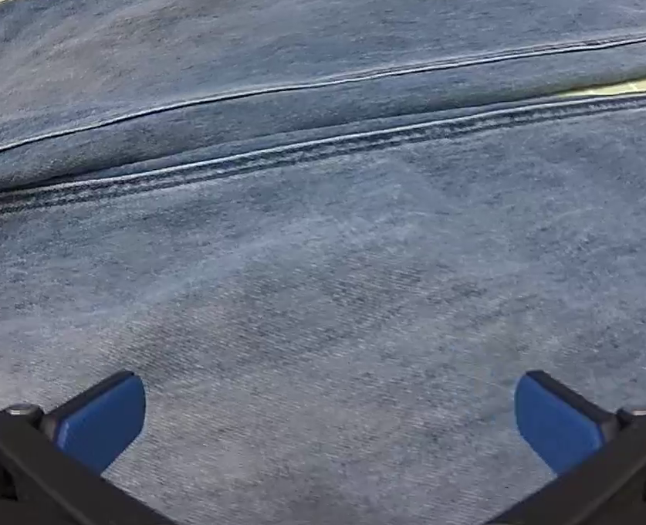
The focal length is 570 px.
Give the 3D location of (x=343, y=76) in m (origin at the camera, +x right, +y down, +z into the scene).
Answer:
(0.011, -0.098, 0.294)

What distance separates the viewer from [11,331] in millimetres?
200

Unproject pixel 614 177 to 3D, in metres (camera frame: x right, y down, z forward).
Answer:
(0.147, -0.041, 0.261)

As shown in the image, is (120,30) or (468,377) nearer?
(468,377)

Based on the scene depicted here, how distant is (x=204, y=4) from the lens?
340mm

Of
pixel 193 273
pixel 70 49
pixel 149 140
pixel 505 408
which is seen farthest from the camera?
pixel 70 49

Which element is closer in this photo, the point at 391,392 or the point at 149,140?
the point at 391,392

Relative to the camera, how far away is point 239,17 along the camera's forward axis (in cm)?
33.2

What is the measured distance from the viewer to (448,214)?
0.24 metres

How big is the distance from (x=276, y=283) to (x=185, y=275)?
1.46 inches

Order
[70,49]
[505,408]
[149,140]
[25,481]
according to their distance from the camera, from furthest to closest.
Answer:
[70,49], [149,140], [505,408], [25,481]

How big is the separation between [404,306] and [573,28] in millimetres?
264

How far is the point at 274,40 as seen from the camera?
31.6 centimetres

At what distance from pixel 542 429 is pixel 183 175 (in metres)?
0.19

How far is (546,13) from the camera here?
14.08 inches

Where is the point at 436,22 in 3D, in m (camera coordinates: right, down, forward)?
(0.072, -0.152, 0.339)

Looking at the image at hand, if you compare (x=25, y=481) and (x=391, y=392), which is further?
(x=391, y=392)

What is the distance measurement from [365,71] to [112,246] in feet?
0.53

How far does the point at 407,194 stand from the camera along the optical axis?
0.24 metres

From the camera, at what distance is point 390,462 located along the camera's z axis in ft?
0.58

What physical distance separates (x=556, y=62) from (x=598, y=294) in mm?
169

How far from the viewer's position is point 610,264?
8.88 inches

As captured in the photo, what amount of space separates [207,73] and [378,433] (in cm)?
20.9
